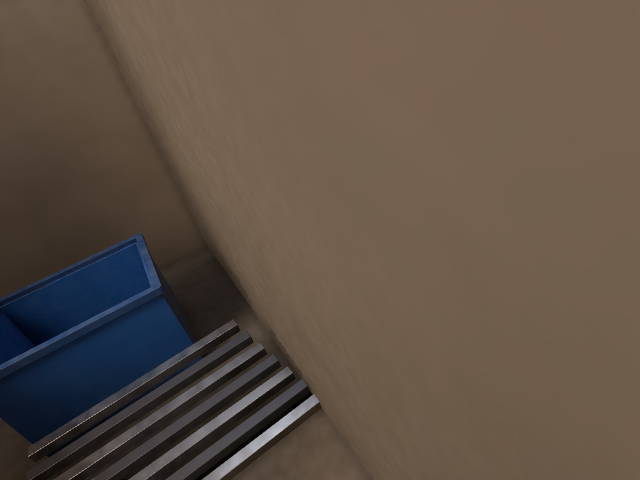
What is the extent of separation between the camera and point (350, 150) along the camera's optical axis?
313mm

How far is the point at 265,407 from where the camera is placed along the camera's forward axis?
1.284 metres

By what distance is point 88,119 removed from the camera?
185.3 centimetres

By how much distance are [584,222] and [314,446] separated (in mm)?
1231

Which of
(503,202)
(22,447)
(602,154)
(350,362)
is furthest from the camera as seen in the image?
(22,447)

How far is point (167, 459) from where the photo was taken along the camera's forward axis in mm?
1182

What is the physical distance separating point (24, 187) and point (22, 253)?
339 mm

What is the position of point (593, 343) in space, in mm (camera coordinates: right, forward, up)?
(137, 195, -52)

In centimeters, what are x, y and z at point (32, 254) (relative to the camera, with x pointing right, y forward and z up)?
(-144.1, 194.7, -7.3)

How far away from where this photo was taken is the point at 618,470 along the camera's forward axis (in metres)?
0.223

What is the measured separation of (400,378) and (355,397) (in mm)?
317

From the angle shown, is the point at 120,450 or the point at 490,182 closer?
the point at 490,182

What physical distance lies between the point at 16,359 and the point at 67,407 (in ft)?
0.887

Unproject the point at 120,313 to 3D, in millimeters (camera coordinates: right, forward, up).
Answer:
(-685, 1333, -252)

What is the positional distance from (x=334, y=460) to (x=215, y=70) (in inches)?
43.40

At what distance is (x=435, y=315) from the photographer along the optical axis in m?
0.322

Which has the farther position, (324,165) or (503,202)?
(324,165)

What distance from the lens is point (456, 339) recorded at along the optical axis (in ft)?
1.022

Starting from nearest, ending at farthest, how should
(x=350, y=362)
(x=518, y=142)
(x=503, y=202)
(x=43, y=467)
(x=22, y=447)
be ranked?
(x=518, y=142) < (x=503, y=202) < (x=350, y=362) < (x=43, y=467) < (x=22, y=447)

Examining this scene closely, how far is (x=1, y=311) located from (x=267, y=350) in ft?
3.601

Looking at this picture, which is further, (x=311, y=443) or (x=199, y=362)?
(x=199, y=362)

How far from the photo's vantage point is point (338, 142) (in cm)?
32.4

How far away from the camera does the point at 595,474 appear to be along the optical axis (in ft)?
0.796
